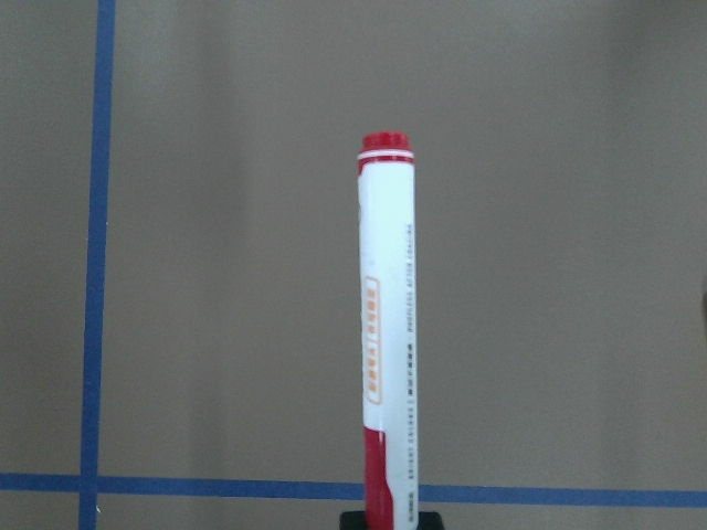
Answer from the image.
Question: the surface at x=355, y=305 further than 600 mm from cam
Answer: nope

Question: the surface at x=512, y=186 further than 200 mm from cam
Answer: yep

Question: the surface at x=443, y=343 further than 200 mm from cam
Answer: yep

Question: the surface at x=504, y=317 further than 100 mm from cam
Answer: yep

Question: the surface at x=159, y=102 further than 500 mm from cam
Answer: nope

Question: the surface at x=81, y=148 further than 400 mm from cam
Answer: nope

